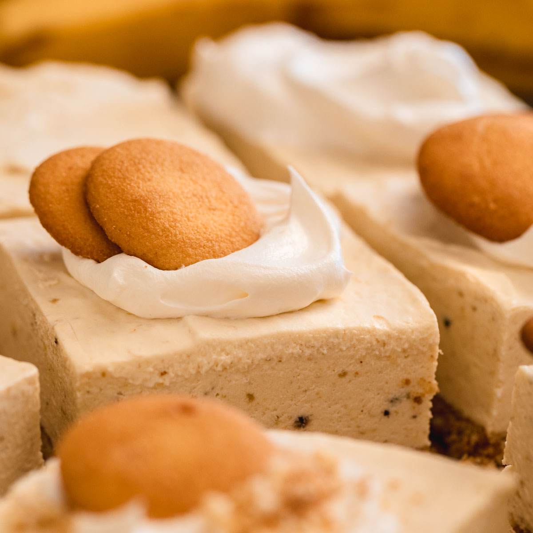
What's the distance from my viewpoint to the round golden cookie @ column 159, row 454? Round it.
0.18 m.

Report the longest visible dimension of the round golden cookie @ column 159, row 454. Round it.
0.04 m.

